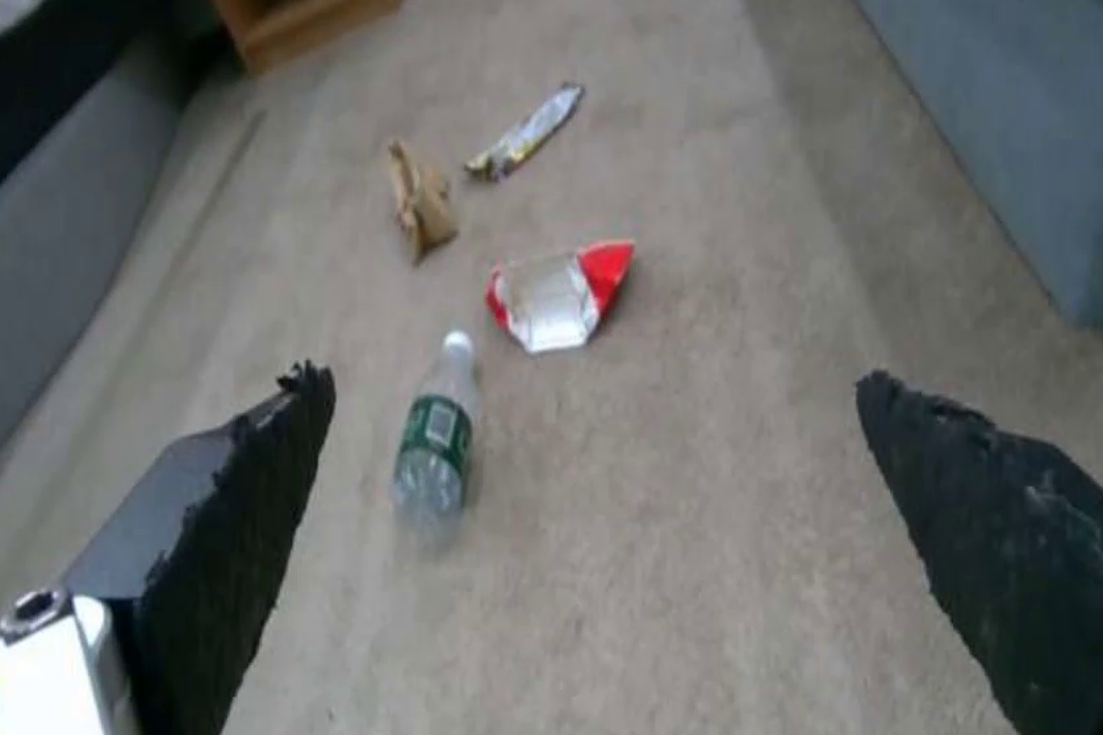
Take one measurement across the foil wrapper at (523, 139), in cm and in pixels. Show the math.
Actual span ~ 18.7 cm
Edges: (478, 176), (584, 90)
Span in the image = sqrt((584 - 478)**2 + (176 - 90)**2) = 136 px
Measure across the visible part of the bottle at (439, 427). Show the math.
Actual span ~ 5.7 cm
Edges: (407, 422), (472, 432)
Span in the image = sqrt((472 - 407)**2 + (432 - 422)**2) = 66 px
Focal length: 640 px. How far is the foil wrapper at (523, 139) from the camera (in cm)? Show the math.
Distance from the camera = focal length * actual span / span in the image = 640 * 18.7 / 136 = 88.0 cm
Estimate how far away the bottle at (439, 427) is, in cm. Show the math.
Distance from the camera = focal length * actual span / span in the image = 640 * 5.7 / 66 = 55.3 cm
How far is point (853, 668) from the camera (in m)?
0.40
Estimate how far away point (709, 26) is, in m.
0.93
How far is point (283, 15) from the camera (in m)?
1.51
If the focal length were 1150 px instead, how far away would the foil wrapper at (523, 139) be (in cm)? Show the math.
Distance from the camera = focal length * actual span / span in the image = 1150 * 18.7 / 136 = 158.1 cm
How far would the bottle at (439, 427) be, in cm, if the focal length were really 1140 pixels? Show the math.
Distance from the camera = focal length * actual span / span in the image = 1140 * 5.7 / 66 = 98.5 cm
